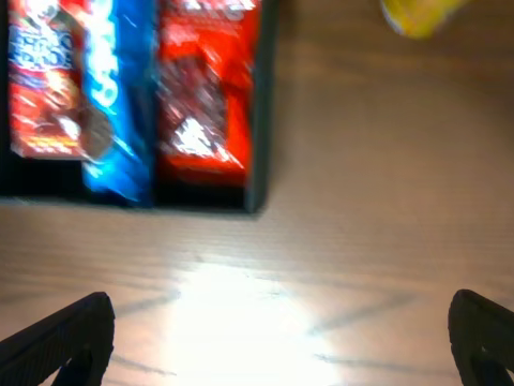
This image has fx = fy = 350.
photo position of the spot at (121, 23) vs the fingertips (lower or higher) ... higher
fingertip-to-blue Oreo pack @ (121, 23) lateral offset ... 0.10 m left
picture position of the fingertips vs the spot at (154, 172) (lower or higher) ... lower
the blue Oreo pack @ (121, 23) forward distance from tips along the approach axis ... 0.17 m
